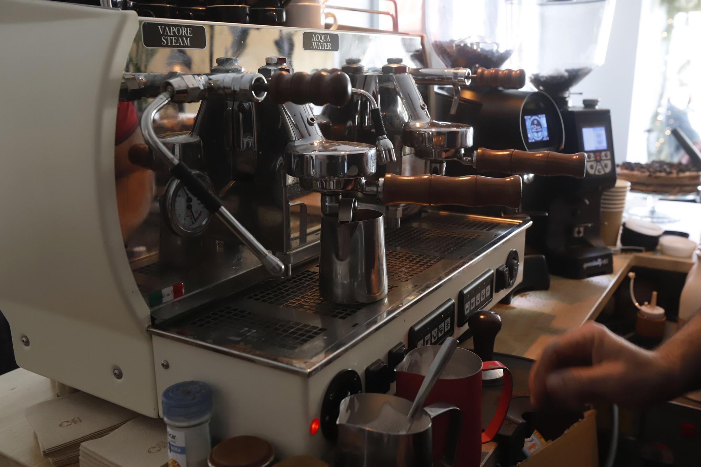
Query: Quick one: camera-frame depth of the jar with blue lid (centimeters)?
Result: 100.0 centimetres
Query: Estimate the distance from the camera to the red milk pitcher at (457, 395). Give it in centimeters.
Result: 103.8 centimetres
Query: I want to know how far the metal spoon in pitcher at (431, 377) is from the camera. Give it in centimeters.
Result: 99.6 centimetres
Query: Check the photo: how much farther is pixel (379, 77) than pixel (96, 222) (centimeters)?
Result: 36.4 centimetres
